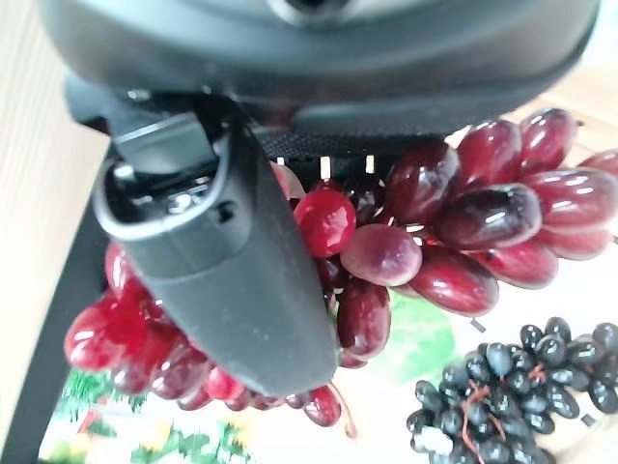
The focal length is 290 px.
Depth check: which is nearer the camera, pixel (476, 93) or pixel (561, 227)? Pixel (476, 93) sits closer.
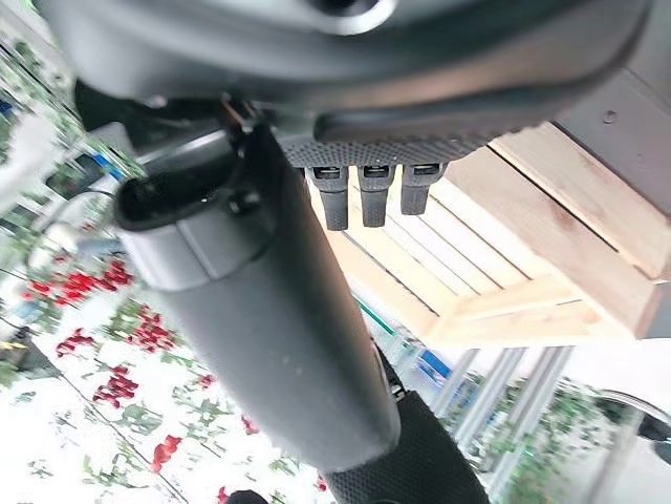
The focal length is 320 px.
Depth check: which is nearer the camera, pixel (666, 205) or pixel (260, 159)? Pixel (260, 159) sits closer.
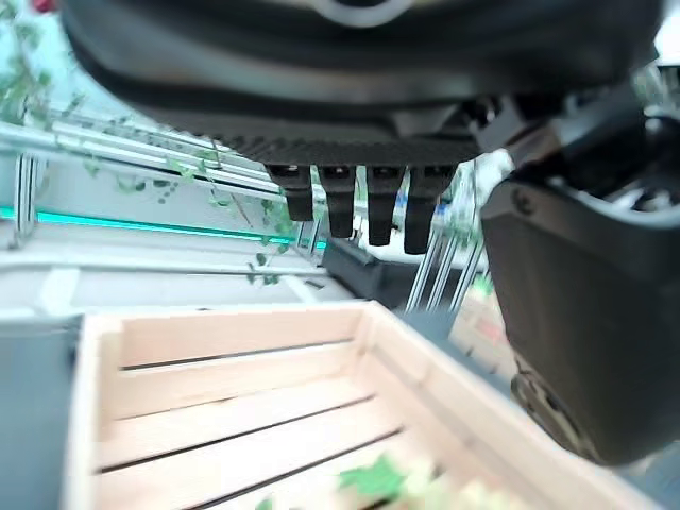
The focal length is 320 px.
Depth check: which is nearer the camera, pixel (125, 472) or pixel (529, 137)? Pixel (529, 137) sits closer.
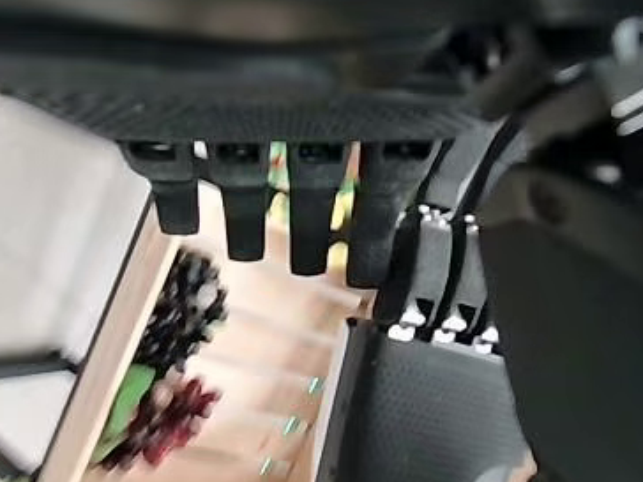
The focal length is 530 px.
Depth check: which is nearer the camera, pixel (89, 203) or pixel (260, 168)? Pixel (260, 168) sits closer.
